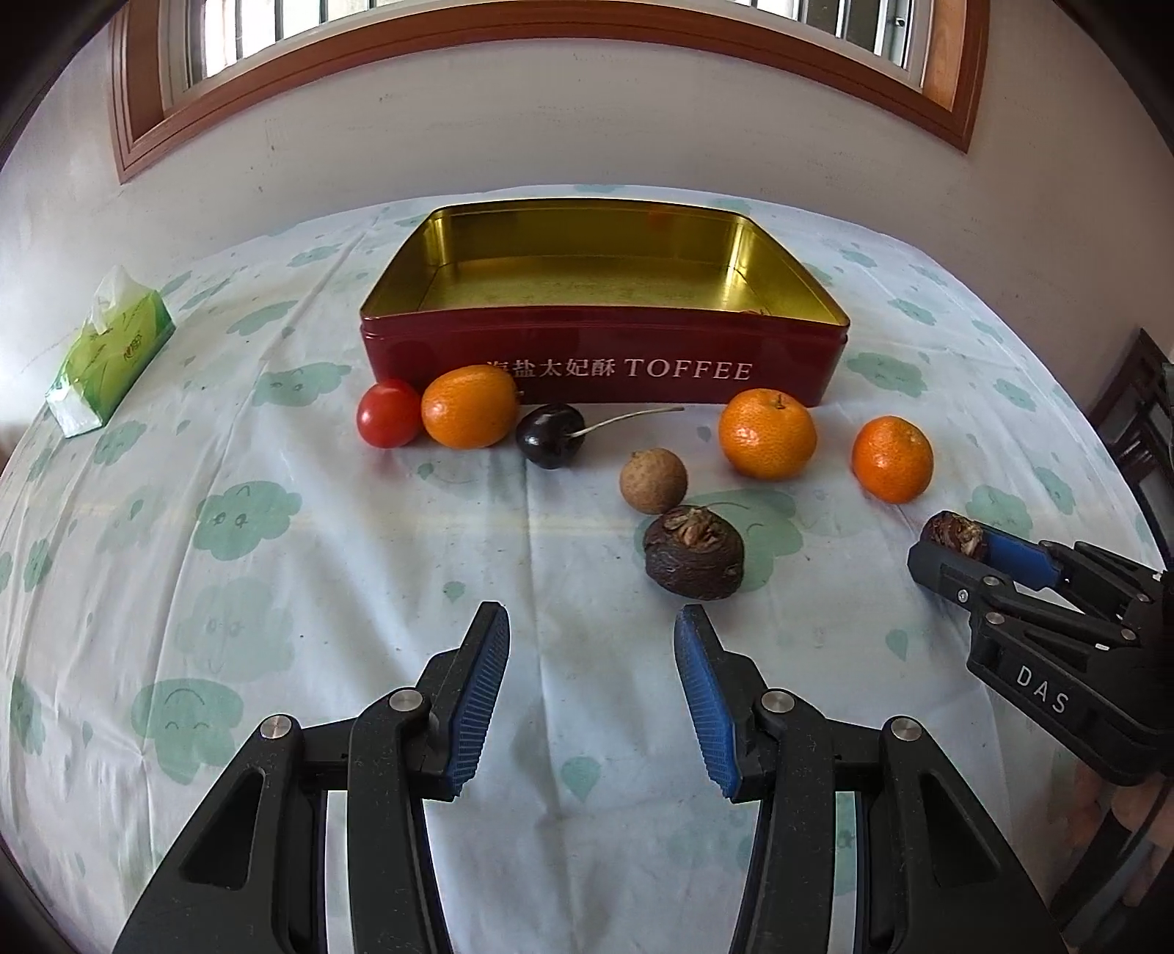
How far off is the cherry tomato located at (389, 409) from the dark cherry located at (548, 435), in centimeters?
Close to 6.9 cm.
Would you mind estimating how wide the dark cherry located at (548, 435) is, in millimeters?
About 25 mm.
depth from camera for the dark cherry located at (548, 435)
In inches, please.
6.7 in from the camera.
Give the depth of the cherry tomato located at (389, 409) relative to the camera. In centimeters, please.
Its depth is about 17.1 cm.
